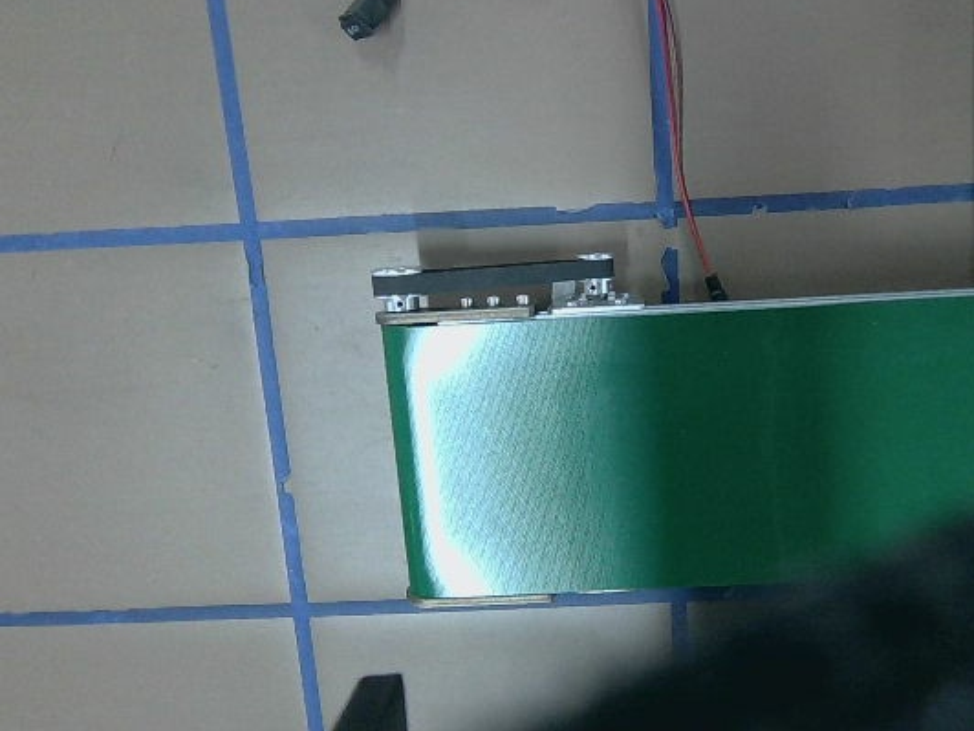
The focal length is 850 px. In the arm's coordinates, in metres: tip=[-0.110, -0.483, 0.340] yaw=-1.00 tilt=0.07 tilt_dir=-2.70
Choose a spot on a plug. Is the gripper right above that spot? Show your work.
Plug: at (368, 13)
Spot straight below the gripper: (623, 397)
Error right in the picture ≈ -0.129 m
Error up in the picture ≈ 0.198 m
Picture right, in the arm's axes = (cos(yaw), sin(yaw)) = (cos(-1.00), sin(-1.00)) = (0.540, -0.841)
Picture up, in the arm's axes = (-sin(yaw), cos(yaw)) = (0.841, 0.540)
Move = error right · picture right + error up · picture up = -0.129 · (0.540, -0.841) + 0.198 · (0.841, 0.540) = (0.097, 0.215) m
New position = tip + move = (-0.110, -0.483) + (0.097, 0.215) = (-0.013, -0.268) m
Length of the move = √(0.097² + 0.215²) = 0.236 m
Lined up (within 0.02 m)? 0.236 ≥ 0.02, so no
